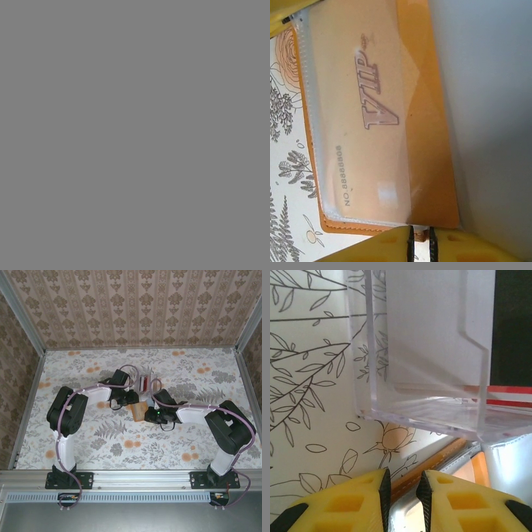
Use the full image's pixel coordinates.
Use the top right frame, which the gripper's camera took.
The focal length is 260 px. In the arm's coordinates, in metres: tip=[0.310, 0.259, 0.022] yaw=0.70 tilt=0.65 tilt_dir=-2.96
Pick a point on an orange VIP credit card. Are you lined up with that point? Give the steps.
Orange VIP credit card: pixel (371, 107)
Where the gripper would land if lowered vertically: (427, 232)
Error right in the picture ≈ -0.023 m
Error up in the picture ≈ 0.048 m
Picture right, in the arm's axes = (cos(yaw), sin(yaw)) = (cos(0.70), sin(0.70)) = (0.765, 0.644)
Picture up, in the arm's axes = (-sin(yaw), cos(yaw)) = (-0.644, 0.765)
Move = error right × picture right + error up × picture up = -0.023 × (0.765, 0.644) + 0.048 × (-0.644, 0.765) = (-0.049, 0.022) m
Goal = tip + move = (0.310, 0.259) + (-0.049, 0.022) = (0.261, 0.281) m
Length of the move = √((-0.049)² + 0.022²) = 0.054 m
Lined up (within 0.02 m)? 0.054 ≥ 0.02, so no
